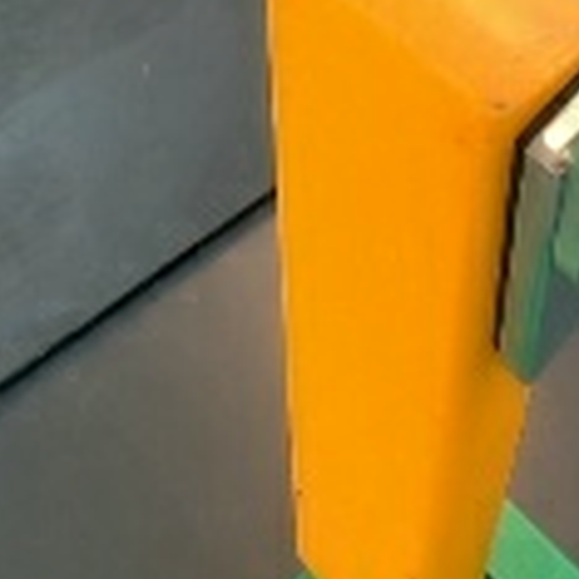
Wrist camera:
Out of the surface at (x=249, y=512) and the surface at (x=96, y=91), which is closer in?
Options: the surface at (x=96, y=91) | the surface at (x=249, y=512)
the surface at (x=249, y=512)
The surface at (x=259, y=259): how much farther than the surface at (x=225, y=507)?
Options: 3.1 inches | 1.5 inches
3.1 inches
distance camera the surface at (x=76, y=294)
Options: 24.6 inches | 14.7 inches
14.7 inches
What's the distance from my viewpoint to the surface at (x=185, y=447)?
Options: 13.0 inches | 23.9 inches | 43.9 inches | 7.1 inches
13.0 inches
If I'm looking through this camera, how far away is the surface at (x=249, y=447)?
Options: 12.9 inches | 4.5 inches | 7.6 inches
12.9 inches
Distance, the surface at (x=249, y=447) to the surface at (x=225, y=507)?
0.9 inches
